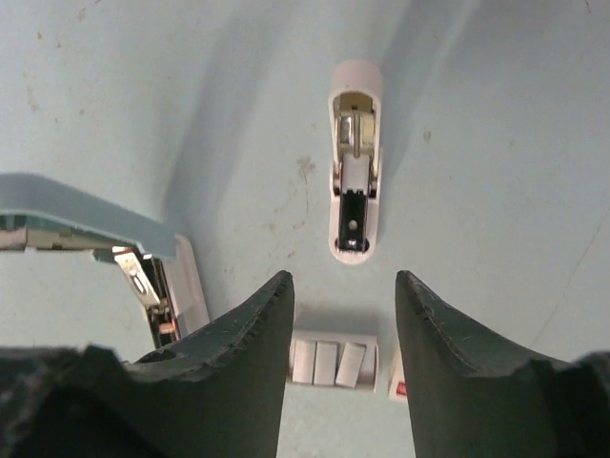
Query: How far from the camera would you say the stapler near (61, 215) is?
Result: About 16.0 centimeters.
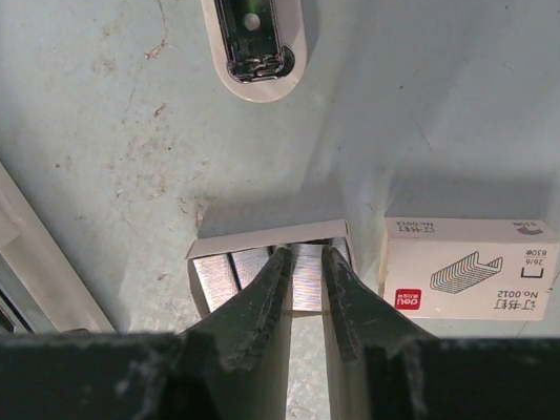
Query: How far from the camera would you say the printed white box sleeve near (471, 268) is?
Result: About 14.1 centimeters.
